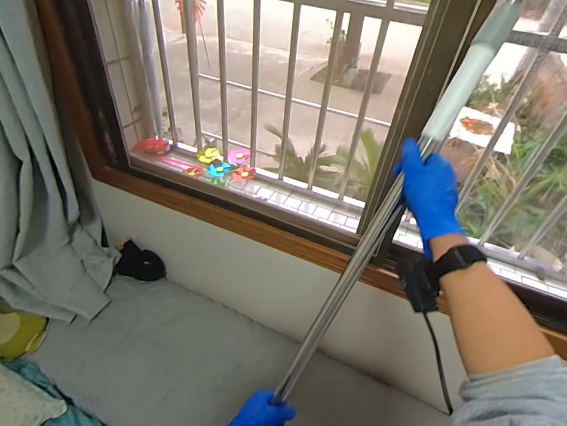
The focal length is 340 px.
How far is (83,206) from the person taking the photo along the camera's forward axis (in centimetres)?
135.8

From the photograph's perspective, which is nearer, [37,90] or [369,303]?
[37,90]

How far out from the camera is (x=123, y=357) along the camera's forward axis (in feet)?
4.090

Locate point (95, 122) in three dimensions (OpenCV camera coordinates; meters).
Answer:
(-0.646, -0.308, 1.153)

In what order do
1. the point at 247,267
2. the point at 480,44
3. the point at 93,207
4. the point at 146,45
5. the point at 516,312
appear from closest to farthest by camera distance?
1. the point at 516,312
2. the point at 480,44
3. the point at 146,45
4. the point at 93,207
5. the point at 247,267

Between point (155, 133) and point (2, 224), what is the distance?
0.641m

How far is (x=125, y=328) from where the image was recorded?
4.314 feet

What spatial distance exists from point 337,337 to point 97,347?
89.9 cm

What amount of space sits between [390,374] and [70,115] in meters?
1.429

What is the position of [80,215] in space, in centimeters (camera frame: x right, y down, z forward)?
(-82.5, 0.9, 136.2)

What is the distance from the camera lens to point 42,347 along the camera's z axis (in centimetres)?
123.0

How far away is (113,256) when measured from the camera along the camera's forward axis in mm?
1458

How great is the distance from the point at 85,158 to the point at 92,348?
70.5cm

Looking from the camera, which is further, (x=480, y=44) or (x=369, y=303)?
(x=369, y=303)

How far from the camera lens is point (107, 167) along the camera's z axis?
127.2 cm

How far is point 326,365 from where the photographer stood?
51.50 inches

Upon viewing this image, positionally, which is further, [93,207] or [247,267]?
[247,267]

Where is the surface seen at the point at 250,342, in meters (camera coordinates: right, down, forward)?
(-0.129, 0.510, 1.322)

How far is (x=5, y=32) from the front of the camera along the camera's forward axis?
2.830ft

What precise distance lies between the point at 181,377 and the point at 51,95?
1.029m

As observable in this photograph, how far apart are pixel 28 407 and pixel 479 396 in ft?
4.081

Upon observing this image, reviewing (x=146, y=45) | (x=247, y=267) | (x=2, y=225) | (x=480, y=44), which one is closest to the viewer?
(x=480, y=44)

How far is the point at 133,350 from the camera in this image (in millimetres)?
1266
